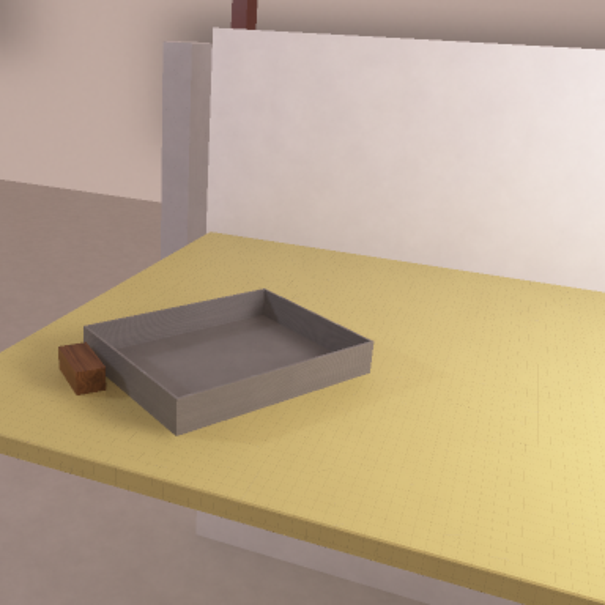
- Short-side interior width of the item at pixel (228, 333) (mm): 261
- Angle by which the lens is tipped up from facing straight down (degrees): 70
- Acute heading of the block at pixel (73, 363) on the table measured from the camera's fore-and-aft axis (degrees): 34
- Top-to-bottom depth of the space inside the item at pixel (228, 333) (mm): 49
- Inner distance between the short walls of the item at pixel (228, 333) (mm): 342
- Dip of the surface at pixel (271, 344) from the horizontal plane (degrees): 0
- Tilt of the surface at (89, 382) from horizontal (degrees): 90
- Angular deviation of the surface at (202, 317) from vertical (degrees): 0
